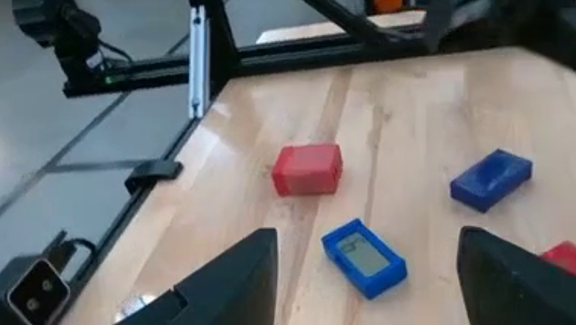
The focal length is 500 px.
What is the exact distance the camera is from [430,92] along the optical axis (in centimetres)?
55.3

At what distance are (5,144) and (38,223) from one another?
949mm

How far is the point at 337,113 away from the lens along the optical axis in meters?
0.563

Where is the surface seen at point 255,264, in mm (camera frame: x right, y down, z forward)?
(-5, 17, 85)

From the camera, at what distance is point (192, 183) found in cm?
51.0

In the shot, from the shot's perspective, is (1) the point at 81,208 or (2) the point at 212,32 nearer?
(2) the point at 212,32

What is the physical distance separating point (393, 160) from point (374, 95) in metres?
0.141

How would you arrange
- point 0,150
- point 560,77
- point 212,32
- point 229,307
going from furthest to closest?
point 0,150
point 212,32
point 560,77
point 229,307

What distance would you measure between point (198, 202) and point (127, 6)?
149.81 inches

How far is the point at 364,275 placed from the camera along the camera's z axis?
33.6 centimetres

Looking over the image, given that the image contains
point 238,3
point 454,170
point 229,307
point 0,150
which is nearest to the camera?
point 229,307

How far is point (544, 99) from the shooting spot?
48.6cm

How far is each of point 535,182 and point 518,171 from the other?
0.069 ft

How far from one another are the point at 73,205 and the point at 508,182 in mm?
1999

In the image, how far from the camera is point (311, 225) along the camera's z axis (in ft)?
1.356

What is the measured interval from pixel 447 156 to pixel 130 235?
0.985 feet

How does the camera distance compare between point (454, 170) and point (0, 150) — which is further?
point (0, 150)

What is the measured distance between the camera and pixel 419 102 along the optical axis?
1.769 ft

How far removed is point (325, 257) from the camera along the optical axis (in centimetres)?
37.8

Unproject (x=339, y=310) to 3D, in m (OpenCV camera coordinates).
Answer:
(0.035, 0.100, 0.332)

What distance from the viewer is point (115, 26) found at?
11.630ft

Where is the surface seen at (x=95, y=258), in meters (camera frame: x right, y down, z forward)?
(-0.168, 0.084, 0.444)

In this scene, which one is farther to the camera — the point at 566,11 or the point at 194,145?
the point at 194,145
